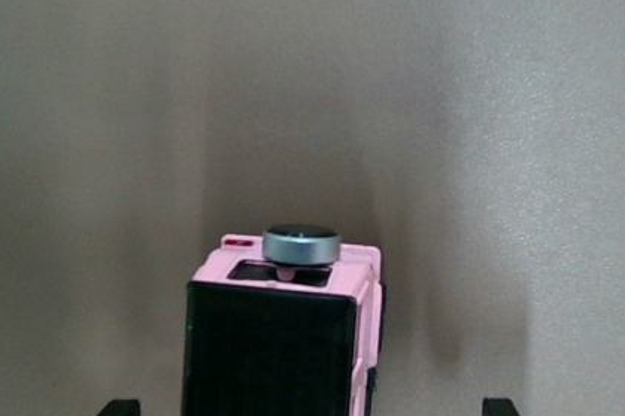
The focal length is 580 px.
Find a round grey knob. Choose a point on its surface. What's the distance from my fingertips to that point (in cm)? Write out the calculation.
Where the fingertips would meet: at (312, 409), depth ≈ 16.4 cm
Round grey knob: at (303, 245), depth ≈ 15.2 cm
Forward = object depth - fingertip depth = 15.2 - 16.4 = -1.2 cm
Right of the fingertips ≈ -0.2 cm
Down from the fingertips ≈ -4.8 cm
Distance = √(forward² + right² + down²) = √((-1.2)² + (-0.2)² + (-4.8)²) = 5.0 cm
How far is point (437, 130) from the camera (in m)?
0.182
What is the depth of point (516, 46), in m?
0.178
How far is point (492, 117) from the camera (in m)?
0.180
